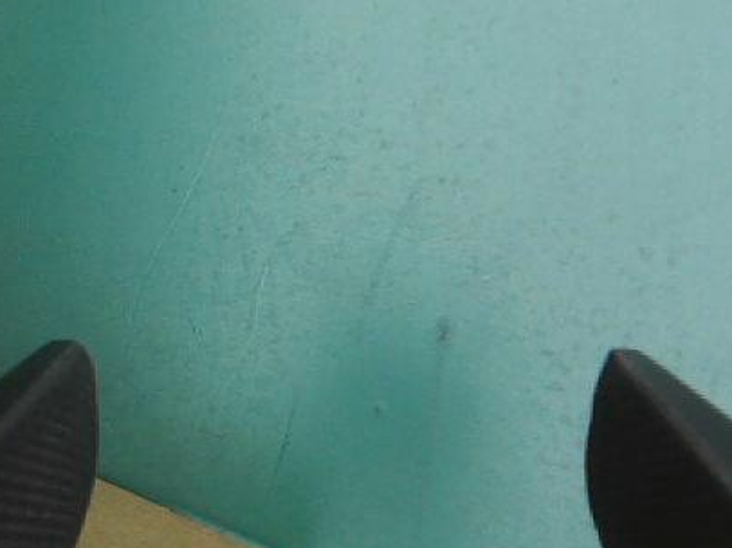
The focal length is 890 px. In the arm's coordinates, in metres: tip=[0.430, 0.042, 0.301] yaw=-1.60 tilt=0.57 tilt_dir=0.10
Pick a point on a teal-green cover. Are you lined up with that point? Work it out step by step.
Teal-green cover: at (480, 54)
Going straight down, the gripper lands at: (379, 380)
Offset right in the image ≈ 0.039 m
Offset up in the image ≈ 0.129 m
Image right, in the arm's axes = (cos(yaw), sin(yaw)) = (cos(-1.60), sin(-1.60)) = (-0.029, -1.000)
Image up, in the arm's axes = (-sin(yaw), cos(yaw)) = (1.000, -0.029)
Move = offset right × image right + offset up × image up = 0.039 × (-0.029, -1.000) + 0.129 × (1.000, -0.029) = (0.128, -0.043) m
New position = tip + move = (0.430, 0.042) + (0.128, -0.043) = (0.558, -0.001) m
Distance to move = √(0.128² + (-0.043)²) = 0.135 m
Lined up (within 0.02 m)? 0.135 ≥ 0.02, so no
